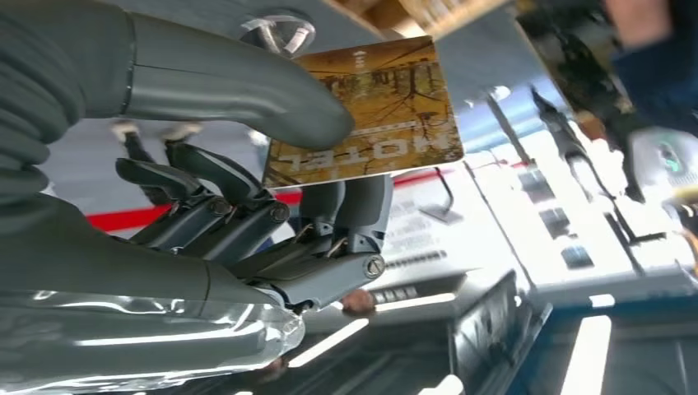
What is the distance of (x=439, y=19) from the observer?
0.790ft
